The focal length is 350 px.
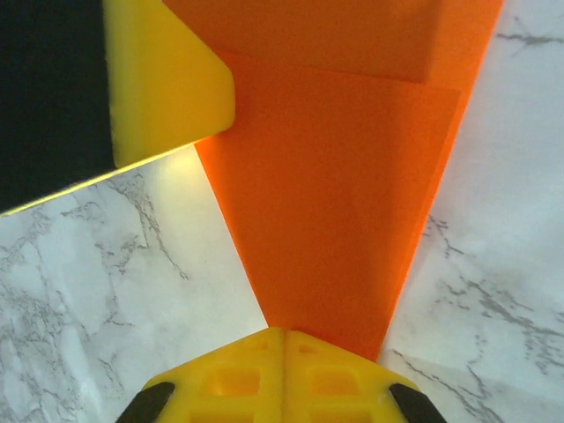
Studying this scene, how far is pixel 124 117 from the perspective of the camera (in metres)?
0.061

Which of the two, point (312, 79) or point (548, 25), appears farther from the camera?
point (312, 79)

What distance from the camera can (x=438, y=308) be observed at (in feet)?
0.246

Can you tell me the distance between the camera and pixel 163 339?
0.123 m

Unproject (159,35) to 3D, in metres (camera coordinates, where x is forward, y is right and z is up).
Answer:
(0.066, -0.023, 0.034)

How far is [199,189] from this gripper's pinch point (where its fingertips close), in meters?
0.054

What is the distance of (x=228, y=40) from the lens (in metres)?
0.098

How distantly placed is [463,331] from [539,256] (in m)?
0.021

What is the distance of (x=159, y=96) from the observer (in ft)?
0.218

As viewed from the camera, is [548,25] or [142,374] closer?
[548,25]

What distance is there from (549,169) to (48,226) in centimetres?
18.7

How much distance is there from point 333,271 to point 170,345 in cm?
7.1

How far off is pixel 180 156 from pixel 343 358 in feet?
0.257

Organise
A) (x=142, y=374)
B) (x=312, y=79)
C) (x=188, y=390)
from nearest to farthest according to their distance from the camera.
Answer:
(x=188, y=390), (x=312, y=79), (x=142, y=374)

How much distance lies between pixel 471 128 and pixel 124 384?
0.148 metres

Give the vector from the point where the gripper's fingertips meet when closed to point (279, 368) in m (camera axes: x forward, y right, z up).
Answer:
(-0.024, -0.001, 0.005)

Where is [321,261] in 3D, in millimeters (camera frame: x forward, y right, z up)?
(86, 10, -12)

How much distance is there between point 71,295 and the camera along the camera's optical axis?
0.153 meters

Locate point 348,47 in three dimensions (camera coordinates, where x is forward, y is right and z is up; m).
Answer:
(0.079, 0.015, 0.038)

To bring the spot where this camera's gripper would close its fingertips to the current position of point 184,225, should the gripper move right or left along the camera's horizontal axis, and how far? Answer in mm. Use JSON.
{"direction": "left", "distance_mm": 32}

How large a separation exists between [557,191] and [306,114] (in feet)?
0.176

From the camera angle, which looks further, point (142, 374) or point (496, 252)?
point (142, 374)

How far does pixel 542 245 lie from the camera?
6.5 centimetres

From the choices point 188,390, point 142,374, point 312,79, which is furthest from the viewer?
point 142,374

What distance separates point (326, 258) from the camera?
0.280 feet

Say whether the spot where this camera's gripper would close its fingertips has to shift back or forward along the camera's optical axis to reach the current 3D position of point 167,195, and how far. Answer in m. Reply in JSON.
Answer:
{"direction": "forward", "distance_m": 0.024}

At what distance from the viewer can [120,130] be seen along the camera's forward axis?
0.201 ft
